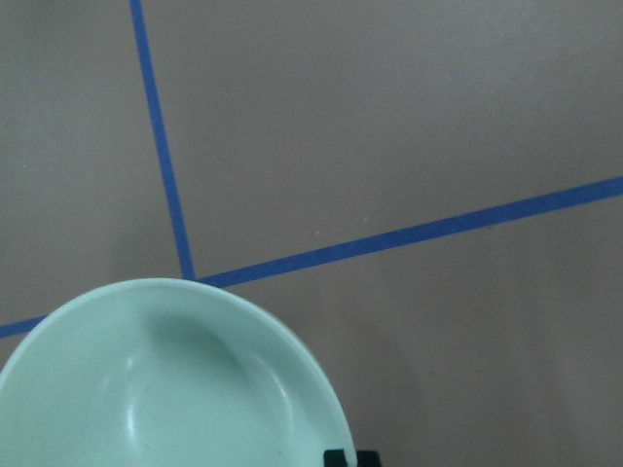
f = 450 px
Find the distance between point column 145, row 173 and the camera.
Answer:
12.7 inches
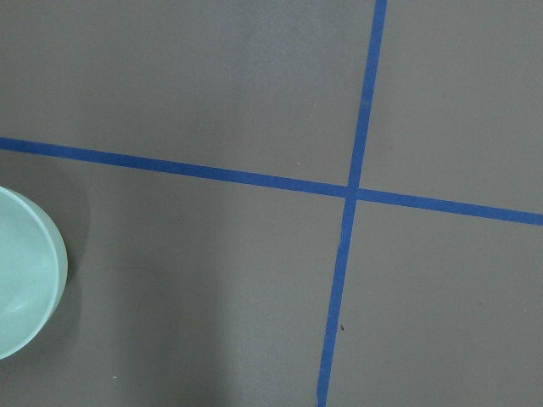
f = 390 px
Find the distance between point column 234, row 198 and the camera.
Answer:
13.5 inches
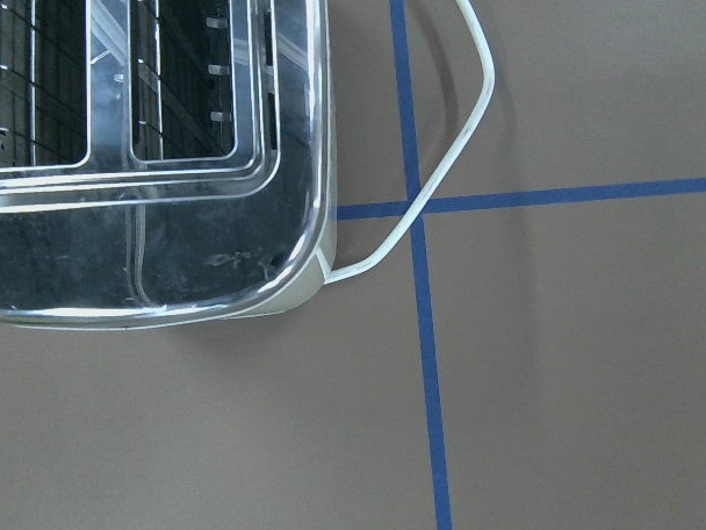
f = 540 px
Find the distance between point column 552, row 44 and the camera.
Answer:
15.0 inches
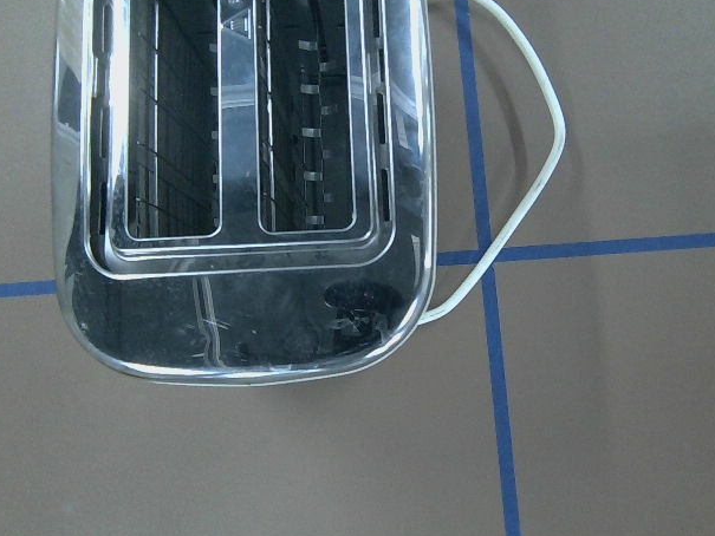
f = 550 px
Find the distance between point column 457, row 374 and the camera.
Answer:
14.9 inches
